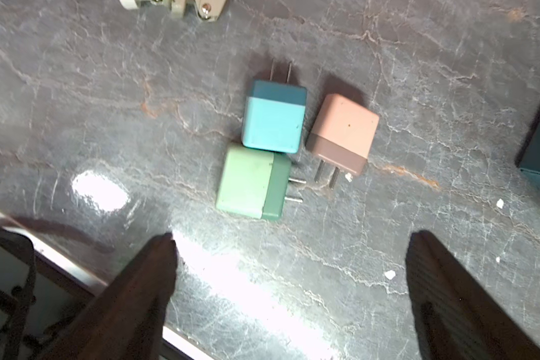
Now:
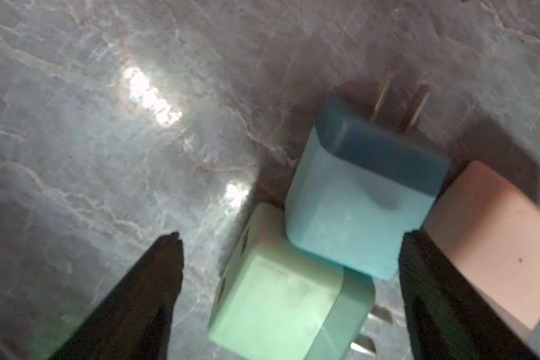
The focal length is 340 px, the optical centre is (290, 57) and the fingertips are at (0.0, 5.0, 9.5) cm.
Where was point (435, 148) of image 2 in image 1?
[301, 86]
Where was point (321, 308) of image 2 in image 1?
[266, 172]
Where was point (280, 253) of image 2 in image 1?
[242, 152]
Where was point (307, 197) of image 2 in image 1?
[249, 122]
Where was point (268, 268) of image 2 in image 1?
[237, 158]
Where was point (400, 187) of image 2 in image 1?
[290, 105]
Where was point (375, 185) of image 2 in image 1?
[278, 106]
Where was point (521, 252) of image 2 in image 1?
[348, 121]
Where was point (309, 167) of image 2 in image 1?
[247, 109]
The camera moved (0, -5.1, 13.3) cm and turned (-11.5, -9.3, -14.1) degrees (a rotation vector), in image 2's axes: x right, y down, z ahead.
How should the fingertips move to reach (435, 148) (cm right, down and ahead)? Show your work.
In image 1: (301, 86)
Lens distortion: small
Without the rotation = (301, 86) rotated by (11.5, 9.3, 14.1) degrees = (358, 27)
Disparity in y = 27 - 148 = -121 px
Pixels from centre = 27 - 57 = -30 px
Depth = (focal length * move down - pixels from centre * move ahead) / disparity = (340 * (-5.1) - (-30) * 13.3) / (-121) = (-1734 - (-399)) / (-121) = -1335 / (-121) = 11.0 cm
Right of the camera = (x - centre x) * depth / focal length = (435 - 290) * 11.0 / 340 = 4.7 cm
Down from the camera = (y - centre y) * depth / focal length = (148 - 57) * 11.0 / 340 = 2.9 cm
Offset = (right, down, depth) - fingertips = (4.7, 2.9, 11.0) - (0.0, 5.0, 9.5) = (4.7, -2.1, 1.5) cm
If I closed now, would that point be between the fingertips? no
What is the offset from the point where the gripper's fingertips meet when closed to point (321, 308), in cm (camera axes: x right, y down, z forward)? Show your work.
In image 1: (266, 172)
Lens distortion: small
Without the rotation = (266, 172) rotated by (11.5, 9.3, 14.1) degrees = (303, 98)
Disparity in y = 98 - 308 = -210 px
Pixels from centre = 98 - 57 = 41 px
Depth = (focal length * move down - pixels from centre * move ahead) / disparity = (340 * (-5.1) - 41 * 13.3) / (-210) = (-1734 - 545.3) / (-210) = -2279.3 / (-210) = 10.9 cm
Right of the camera ≈ 1.0 cm
Down from the camera ≈ 7.6 cm
Offset = (right, down, depth) - fingertips = (1.0, 7.6, 10.9) - (0.0, 5.0, 9.5) = (1.0, 2.6, 1.4) cm
If I closed now, would that point be between the fingertips? no
